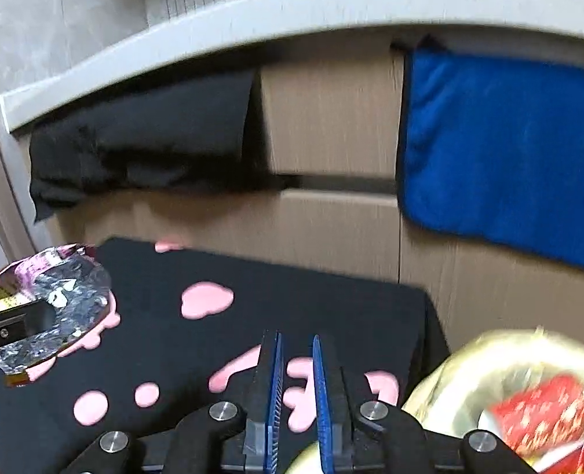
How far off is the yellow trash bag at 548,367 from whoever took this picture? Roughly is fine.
25 cm

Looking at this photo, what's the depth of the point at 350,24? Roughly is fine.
28 cm

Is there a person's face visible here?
No, there isn't.

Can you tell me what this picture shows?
A gripper's dark fingers reach toward a black surface with pink spots, with a pale yellow bag holding red items at the right, a shiny clear wrapper at the left, and black and blue cloths hanging behind.

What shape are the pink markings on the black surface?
They are rounded, blob-like spots, some of them nearly oval.

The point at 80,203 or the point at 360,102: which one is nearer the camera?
The point at 360,102

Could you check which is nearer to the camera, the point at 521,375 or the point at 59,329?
The point at 59,329

